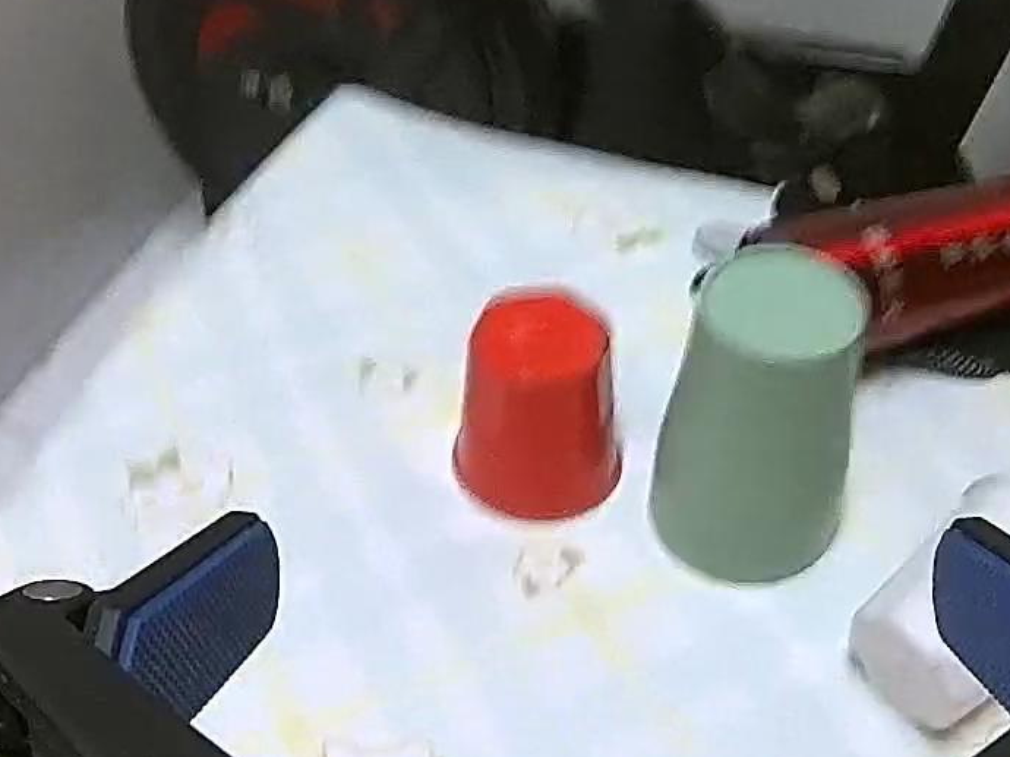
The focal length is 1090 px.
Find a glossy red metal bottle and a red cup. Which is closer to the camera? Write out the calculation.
Glossy red metal bottle: pixel (974, 254), depth ≈ 42.8 cm
Red cup: pixel (537, 429), depth ≈ 35.6 cm
Comparison: 35.6 < 42.8
Answer: red cup
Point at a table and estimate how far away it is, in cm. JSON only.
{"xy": [359, 334], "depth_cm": 44.7}
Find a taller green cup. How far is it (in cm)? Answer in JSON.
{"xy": [758, 437], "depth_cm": 32.8}
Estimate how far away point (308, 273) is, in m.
0.477
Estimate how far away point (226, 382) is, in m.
0.420
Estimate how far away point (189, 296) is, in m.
0.458
